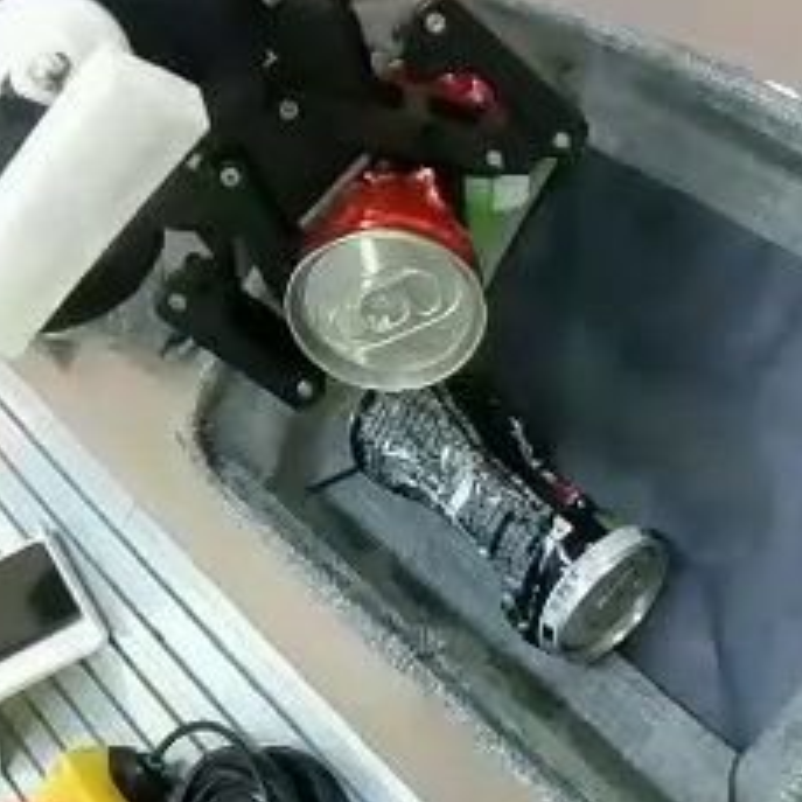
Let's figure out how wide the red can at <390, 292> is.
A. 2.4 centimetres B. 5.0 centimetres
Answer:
B. 5.0 centimetres
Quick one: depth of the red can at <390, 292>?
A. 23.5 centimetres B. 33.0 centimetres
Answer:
B. 33.0 centimetres
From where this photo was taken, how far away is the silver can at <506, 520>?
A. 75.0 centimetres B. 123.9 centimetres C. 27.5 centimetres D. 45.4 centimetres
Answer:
D. 45.4 centimetres
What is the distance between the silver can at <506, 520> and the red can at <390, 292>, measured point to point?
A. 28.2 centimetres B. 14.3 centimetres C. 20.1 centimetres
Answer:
B. 14.3 centimetres
